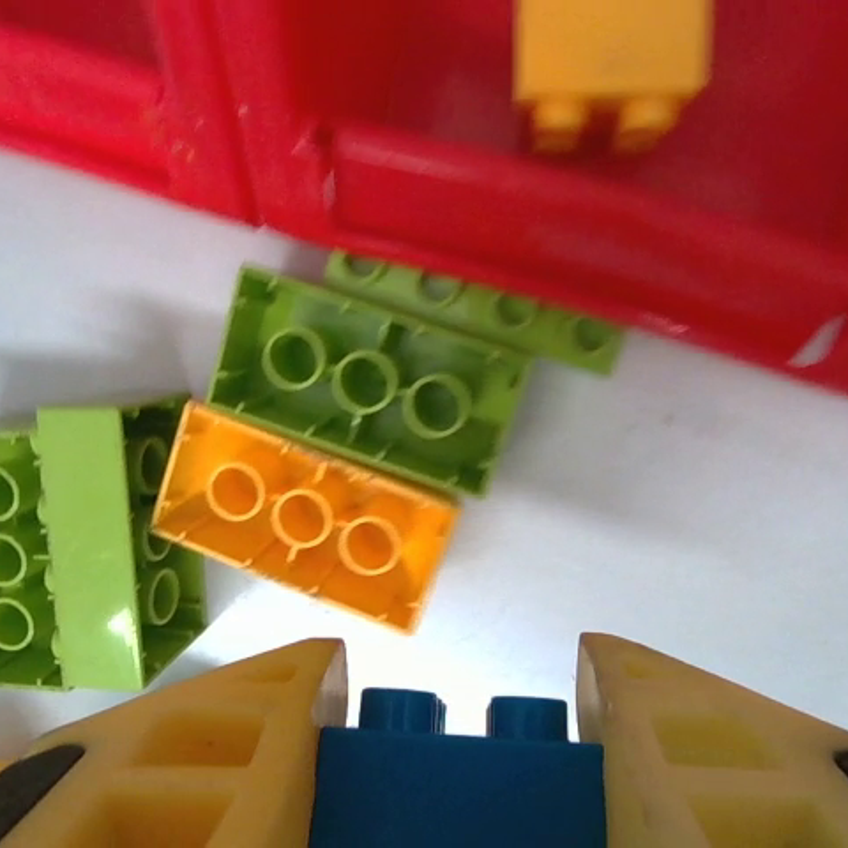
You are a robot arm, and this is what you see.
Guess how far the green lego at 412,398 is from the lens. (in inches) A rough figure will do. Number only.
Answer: 6
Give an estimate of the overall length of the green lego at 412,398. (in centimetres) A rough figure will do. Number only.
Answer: 6
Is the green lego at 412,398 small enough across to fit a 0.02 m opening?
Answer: No
